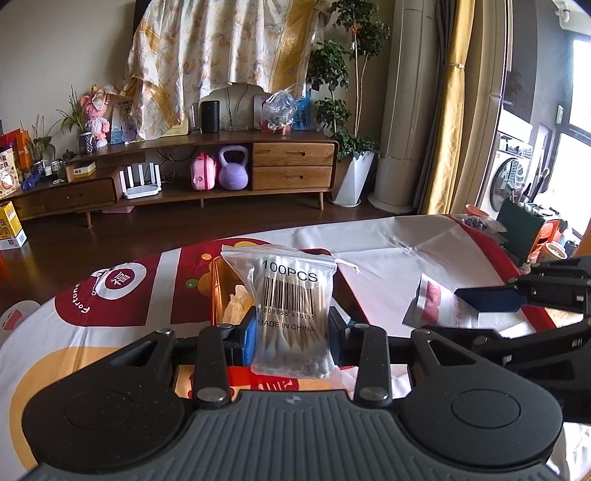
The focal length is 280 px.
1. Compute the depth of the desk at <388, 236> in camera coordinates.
0.597 meters.
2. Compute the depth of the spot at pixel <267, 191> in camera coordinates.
1.618 meters.
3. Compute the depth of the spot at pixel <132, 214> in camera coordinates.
1.581 meters.
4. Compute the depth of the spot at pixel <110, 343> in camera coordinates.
0.304 meters.
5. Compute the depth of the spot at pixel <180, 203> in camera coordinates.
1.719 meters.
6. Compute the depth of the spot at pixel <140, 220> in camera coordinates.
1.532 meters.
